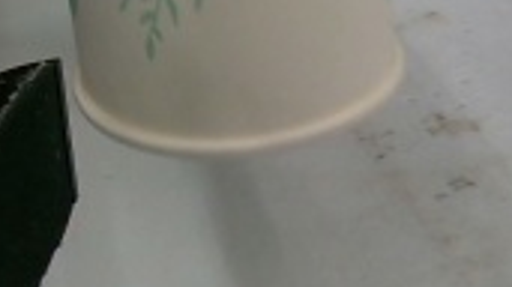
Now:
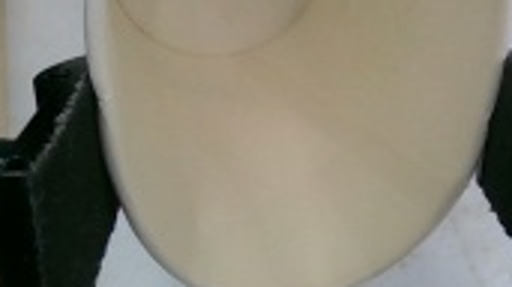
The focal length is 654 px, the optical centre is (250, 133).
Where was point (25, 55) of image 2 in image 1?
hidden
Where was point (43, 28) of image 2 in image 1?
hidden
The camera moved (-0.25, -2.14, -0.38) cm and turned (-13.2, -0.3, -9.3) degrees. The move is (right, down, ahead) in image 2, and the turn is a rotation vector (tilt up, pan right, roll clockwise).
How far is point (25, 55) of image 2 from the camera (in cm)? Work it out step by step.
Match in image 1: hidden, so can't triangulate
Depth: about 25.1 cm
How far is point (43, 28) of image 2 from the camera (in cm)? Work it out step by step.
Match in image 1: hidden, so can't triangulate
Depth: about 25.9 cm
